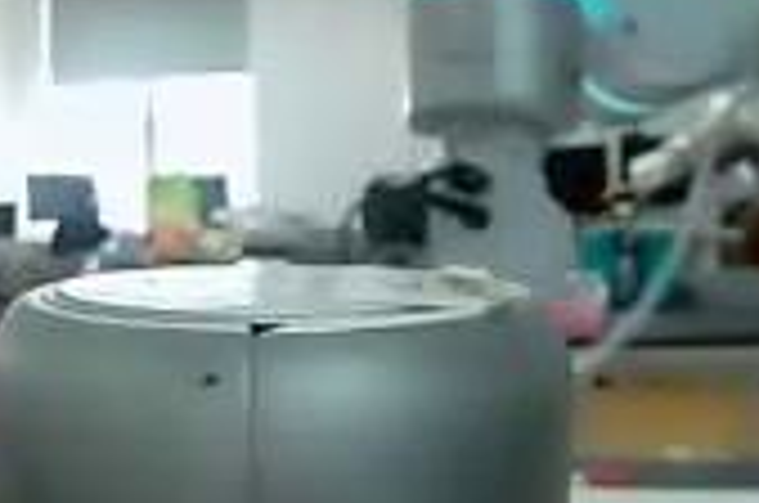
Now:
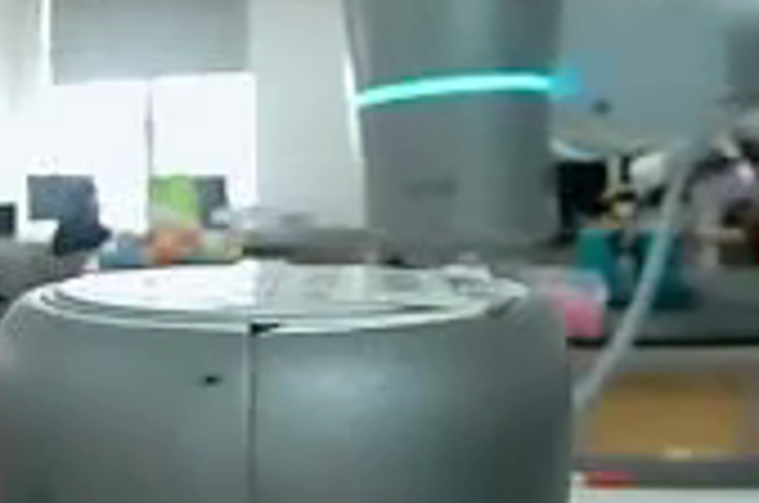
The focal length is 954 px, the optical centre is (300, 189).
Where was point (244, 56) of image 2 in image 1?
[244, 56]
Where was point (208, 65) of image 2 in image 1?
[208, 65]
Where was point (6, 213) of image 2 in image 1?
[6, 213]
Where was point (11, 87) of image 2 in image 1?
[11, 87]
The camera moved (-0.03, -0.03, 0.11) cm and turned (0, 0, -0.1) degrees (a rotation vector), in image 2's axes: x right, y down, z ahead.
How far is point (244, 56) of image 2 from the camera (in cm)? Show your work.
In image 1: (244, 56)
Lens distortion: small
With the camera's turn undone = (244, 56) rotated by (0, 0, 0.1) degrees = (244, 56)
Disparity in x = 244 − 244 = 0 px, too small to triangulate
Estimated depth ≈ 527.1 cm
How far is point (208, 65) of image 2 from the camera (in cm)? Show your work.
In image 1: (208, 65)
Lens distortion: small
With the camera's turn undone = (208, 65) rotated by (0, 0, 0.1) degrees = (208, 65)
Disparity in x = 208 − 208 = 0 px, too small to triangulate
Estimated depth ≈ 533.2 cm
